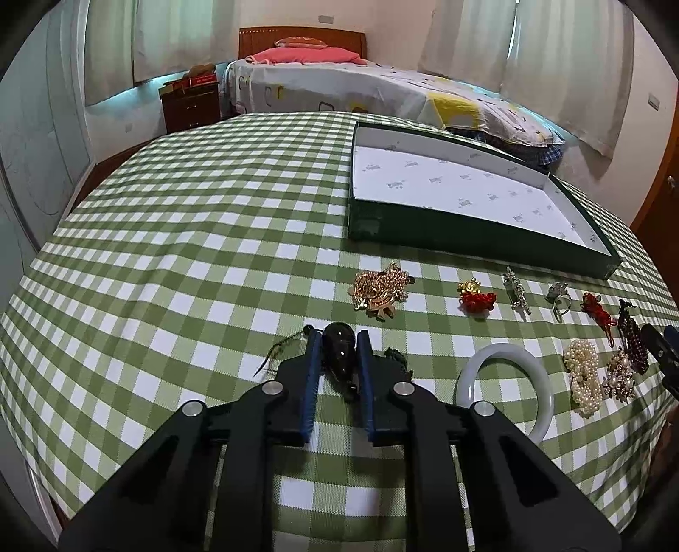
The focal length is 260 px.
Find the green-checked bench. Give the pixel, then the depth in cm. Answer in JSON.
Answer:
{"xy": [178, 238], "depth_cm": 18.0}

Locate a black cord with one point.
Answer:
(340, 348)

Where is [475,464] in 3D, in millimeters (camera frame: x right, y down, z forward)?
(37, 52, 50)

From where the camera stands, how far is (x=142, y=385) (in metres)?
0.102

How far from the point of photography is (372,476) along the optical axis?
8.9cm

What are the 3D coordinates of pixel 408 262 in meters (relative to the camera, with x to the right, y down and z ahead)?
(0.049, -0.008, 0.181)

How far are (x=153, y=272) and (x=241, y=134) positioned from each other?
11.94 inches

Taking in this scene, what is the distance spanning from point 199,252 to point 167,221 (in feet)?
0.219

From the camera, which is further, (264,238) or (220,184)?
(220,184)

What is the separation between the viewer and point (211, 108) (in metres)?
1.530

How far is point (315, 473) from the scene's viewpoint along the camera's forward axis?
3.50 inches

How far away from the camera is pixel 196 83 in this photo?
1343 mm

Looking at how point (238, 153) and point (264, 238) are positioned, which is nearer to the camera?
point (264, 238)

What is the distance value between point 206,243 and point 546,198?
1.507 feet

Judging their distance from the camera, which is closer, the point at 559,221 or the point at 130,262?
the point at 130,262

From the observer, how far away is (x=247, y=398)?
70 mm

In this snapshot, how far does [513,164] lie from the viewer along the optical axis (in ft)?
1.040

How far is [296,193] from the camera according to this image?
233mm

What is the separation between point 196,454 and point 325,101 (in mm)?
952

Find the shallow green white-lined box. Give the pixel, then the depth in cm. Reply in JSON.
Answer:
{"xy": [480, 246], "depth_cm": 18.7}
